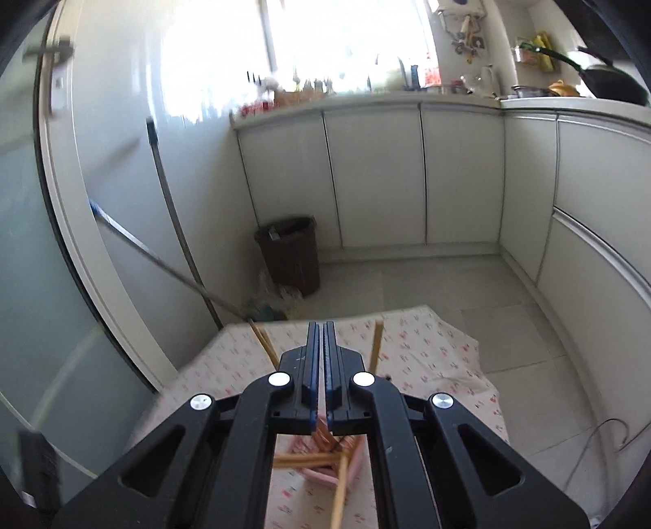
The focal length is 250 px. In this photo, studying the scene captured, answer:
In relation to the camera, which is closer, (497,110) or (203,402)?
(203,402)

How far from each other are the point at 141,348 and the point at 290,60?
70.52 inches

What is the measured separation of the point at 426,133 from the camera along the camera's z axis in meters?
0.859

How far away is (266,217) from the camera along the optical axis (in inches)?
46.50

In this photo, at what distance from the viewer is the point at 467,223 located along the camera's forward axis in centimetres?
102.7

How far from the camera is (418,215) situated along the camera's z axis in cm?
105.6

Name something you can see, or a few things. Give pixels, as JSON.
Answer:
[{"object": "pink holder", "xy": [325, 467]}]

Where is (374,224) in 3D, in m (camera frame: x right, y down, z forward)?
(0.245, -0.205, 1.120)

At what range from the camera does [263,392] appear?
68 millimetres

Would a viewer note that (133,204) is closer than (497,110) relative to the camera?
Yes

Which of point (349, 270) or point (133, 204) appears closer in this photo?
point (133, 204)

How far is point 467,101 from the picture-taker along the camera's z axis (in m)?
0.729

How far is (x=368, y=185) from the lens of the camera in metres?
1.025

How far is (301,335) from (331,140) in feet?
2.653

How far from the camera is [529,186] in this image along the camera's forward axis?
682mm

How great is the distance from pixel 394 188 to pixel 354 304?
521mm

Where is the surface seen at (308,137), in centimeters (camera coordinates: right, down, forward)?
(-5.5, -55.3, 95.4)

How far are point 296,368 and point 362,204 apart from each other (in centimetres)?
105.9
